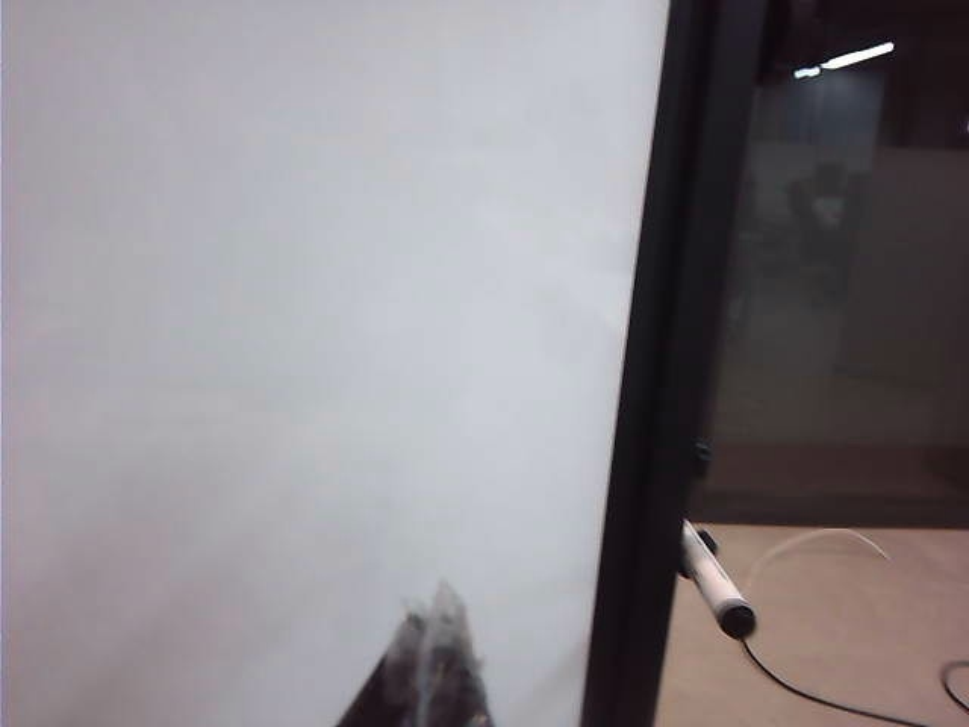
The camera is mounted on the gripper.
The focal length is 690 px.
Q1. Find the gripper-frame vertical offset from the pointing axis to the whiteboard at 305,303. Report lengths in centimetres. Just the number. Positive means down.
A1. 5.7

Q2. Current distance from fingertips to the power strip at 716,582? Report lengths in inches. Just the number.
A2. 9.6

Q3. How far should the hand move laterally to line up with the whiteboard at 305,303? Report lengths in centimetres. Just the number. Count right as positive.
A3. -7.9

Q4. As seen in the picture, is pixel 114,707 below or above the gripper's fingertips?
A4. below

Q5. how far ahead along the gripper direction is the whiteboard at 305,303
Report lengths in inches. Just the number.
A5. 8.3

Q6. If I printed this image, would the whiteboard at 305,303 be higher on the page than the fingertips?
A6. yes

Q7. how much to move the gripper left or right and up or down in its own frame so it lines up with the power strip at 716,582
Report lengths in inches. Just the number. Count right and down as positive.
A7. 4.1, 6.3

